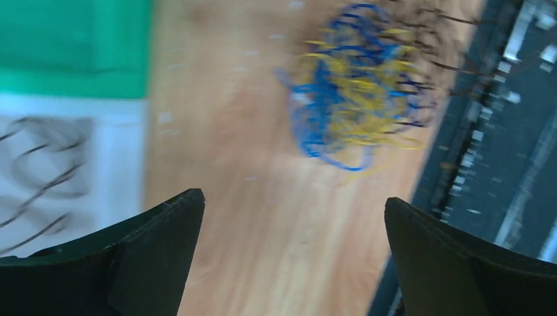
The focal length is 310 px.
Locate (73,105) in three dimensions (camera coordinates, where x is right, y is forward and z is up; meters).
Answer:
(-0.108, 0.170, 0.028)

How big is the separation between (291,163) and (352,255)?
0.341 feet

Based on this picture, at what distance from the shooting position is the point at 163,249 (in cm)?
10.7

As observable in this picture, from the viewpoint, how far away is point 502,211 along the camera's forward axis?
0.280m

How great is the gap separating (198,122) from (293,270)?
0.497ft

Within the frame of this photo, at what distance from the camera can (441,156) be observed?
26.7 centimetres

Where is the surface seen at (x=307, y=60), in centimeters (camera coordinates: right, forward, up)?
(2.2, 23.4, 7.3)

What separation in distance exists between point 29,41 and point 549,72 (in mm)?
394

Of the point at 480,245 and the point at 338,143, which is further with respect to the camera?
the point at 338,143

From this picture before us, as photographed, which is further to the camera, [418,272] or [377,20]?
[377,20]

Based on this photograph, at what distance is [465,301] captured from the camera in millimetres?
74

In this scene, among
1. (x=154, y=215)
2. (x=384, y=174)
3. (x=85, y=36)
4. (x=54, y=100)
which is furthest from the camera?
(x=384, y=174)

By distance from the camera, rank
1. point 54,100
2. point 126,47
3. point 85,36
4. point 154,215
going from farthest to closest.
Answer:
point 85,36, point 126,47, point 54,100, point 154,215

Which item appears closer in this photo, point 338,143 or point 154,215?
point 154,215

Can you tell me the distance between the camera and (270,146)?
24.8cm

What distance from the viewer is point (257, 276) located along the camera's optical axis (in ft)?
0.908

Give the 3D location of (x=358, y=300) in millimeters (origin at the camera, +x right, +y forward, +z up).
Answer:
(76, 293, -135)

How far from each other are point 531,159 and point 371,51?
18.2 centimetres

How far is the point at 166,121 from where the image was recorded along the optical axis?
237 mm

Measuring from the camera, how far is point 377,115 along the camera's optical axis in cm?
24.7

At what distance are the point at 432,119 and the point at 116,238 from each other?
24.5 centimetres

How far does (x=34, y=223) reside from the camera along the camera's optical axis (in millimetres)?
243

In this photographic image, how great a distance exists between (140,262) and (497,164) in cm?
29.6
